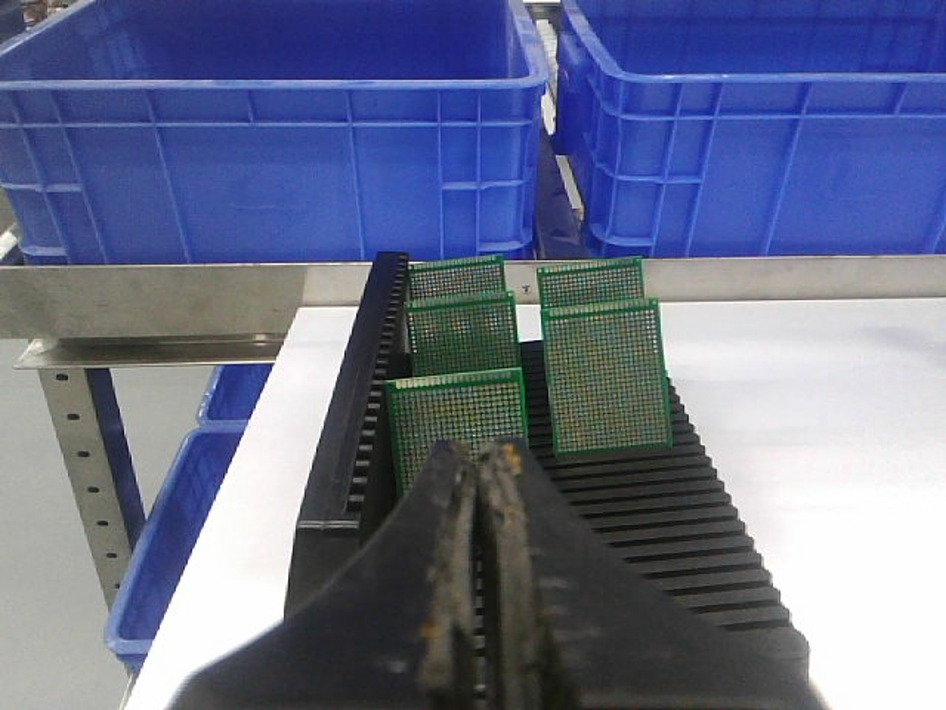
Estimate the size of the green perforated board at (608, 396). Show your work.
Actual size ≈ 7.4 cm
Opposite edges: (600, 305), (613, 449)
Size in the image = sqrt((613 - 600)^2 + (449 - 305)^2) = 145 px
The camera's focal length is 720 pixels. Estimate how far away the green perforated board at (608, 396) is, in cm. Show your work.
Distance from the camera = focal length * actual size / size in the image = 720 * 7.4 / 145 = 36.7 cm
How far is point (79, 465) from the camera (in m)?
0.791
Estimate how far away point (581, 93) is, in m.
0.642
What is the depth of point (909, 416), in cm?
45.3
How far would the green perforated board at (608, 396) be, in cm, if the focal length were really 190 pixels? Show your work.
Distance from the camera = focal length * actual size / size in the image = 190 * 7.4 / 145 = 9.7 cm
